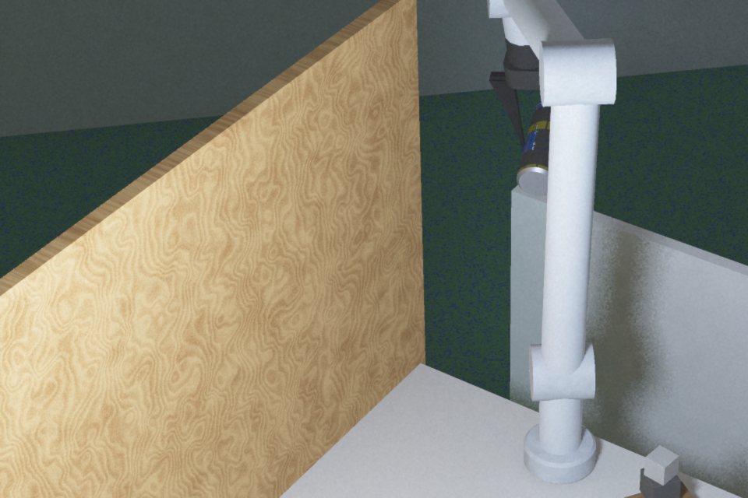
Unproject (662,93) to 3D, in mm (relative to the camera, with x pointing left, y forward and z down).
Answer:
(-727, 5108, -392)

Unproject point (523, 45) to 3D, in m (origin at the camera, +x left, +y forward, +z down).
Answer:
(-0.186, 2.529, -0.254)

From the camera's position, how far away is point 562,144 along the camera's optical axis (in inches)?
88.26

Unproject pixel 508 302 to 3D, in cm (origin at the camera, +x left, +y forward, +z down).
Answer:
(-29.4, 444.2, 11.7)

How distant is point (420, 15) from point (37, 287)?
10.008 feet

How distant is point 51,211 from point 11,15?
49.0 centimetres

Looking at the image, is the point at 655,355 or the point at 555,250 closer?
the point at 555,250

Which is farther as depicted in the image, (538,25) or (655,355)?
(655,355)

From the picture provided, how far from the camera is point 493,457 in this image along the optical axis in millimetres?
2650

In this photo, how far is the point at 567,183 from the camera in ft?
7.482

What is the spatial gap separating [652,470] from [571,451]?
129 mm

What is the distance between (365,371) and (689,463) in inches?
23.07

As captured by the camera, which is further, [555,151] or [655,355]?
[655,355]

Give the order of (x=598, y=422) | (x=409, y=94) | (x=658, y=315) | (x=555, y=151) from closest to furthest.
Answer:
1. (x=555, y=151)
2. (x=409, y=94)
3. (x=658, y=315)
4. (x=598, y=422)

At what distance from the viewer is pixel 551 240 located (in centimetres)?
235.9

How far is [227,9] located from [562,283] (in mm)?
2665

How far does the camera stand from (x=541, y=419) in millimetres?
2582

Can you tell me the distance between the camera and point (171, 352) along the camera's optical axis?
7.499 feet

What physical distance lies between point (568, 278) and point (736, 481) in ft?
2.303

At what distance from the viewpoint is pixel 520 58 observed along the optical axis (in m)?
2.544

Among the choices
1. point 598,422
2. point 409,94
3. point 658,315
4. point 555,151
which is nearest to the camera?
point 555,151

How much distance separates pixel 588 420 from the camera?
10.068ft

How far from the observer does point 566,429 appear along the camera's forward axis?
101.23 inches
